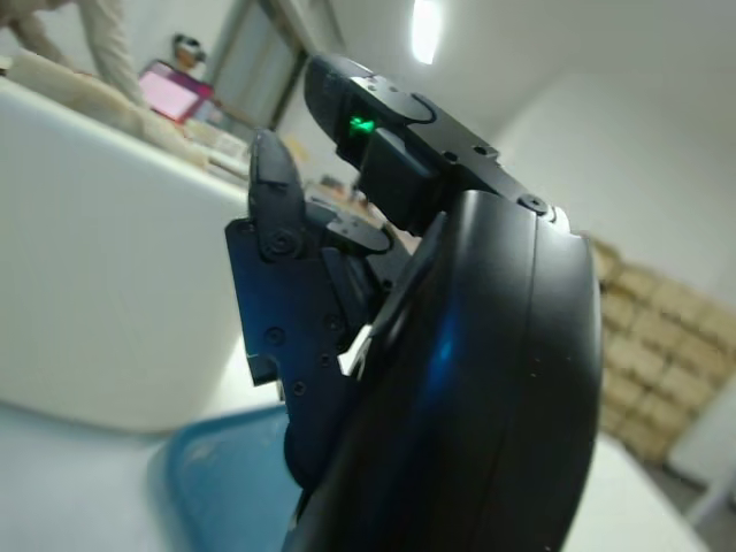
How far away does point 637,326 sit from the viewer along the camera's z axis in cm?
283.2

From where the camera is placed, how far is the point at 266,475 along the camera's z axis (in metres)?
0.24

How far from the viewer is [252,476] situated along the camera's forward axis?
9.00 inches

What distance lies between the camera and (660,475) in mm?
2903
